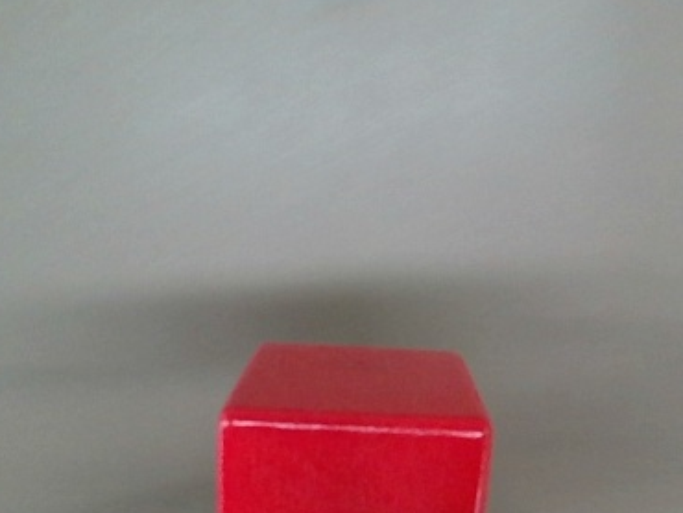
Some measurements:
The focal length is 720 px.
Operator: Along the viewing direction, how far away is point x=460, y=47?
Robot: 23.5 centimeters
Operator: What is the Euclidean distance between point x=602, y=170 and point x=185, y=340?
Robot: 15.1 centimeters
Operator: How far away does point x=471, y=119 sit from the point where this was shot?
Robot: 23.7 centimeters
Operator: please estimate depth for point x=632, y=333
Robot: 24.2 centimeters
Operator: I need to know if point x=227, y=98 is closer than 40 centimeters to the camera. True or false?
Robot: true
Operator: Tell me the distance from the viewpoint to point x=602, y=170.
Robot: 23.8 centimeters
Operator: Point x=647, y=469 — depth?
Robot: 24.6 centimeters
Operator: What is the depth value of point x=185, y=340?
Robot: 24.3 centimeters
